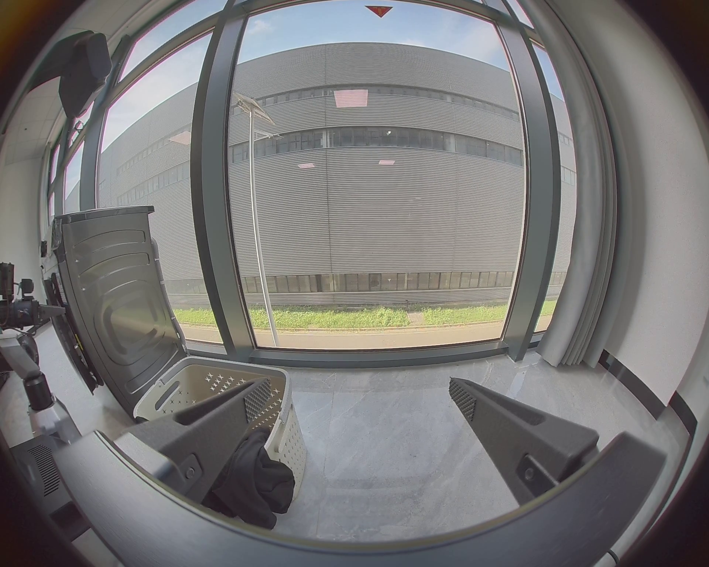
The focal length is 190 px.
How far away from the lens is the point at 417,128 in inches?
24.45

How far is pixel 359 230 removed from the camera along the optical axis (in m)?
0.757

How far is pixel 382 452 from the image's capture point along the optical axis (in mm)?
500

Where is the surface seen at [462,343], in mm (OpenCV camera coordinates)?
(585, 329, 936)

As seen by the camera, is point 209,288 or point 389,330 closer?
point 209,288

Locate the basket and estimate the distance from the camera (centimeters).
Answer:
[187, 381], 41.4 centimeters

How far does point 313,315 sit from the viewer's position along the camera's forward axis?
876 millimetres

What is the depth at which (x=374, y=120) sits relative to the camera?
612 mm

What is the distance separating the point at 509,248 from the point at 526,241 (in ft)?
0.336

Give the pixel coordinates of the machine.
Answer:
[119, 296]

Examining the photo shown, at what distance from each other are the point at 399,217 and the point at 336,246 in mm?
281

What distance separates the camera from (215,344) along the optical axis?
3.077 feet

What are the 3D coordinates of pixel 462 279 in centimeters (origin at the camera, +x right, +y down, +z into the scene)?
(50.1, -1.9, 82.3)

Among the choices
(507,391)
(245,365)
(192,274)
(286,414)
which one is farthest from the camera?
(192,274)

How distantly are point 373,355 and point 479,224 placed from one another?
79.5 centimetres

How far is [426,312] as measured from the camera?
873 mm

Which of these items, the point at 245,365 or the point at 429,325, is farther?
the point at 429,325

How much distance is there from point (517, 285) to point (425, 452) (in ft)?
2.913

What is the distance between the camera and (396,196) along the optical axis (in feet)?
2.342
